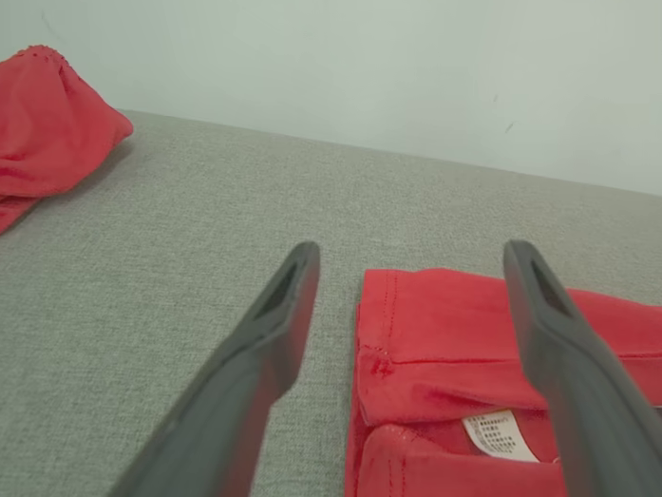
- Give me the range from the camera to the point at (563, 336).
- The point at (563, 336) sits about 0.072 metres away.
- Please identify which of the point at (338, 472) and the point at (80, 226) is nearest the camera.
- The point at (338, 472), by the look of it.
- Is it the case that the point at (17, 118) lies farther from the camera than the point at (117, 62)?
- No
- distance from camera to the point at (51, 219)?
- Close to 0.294 metres.
